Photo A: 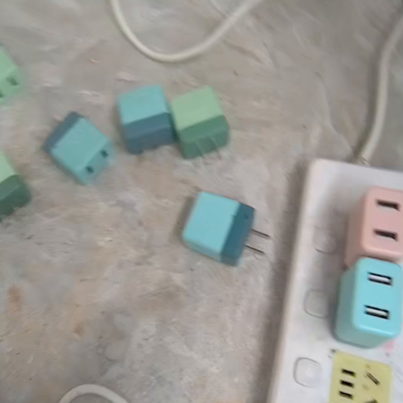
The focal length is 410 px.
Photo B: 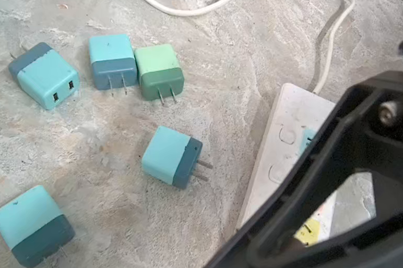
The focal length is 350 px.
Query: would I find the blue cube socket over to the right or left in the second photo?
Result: left
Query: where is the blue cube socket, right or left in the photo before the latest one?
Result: left
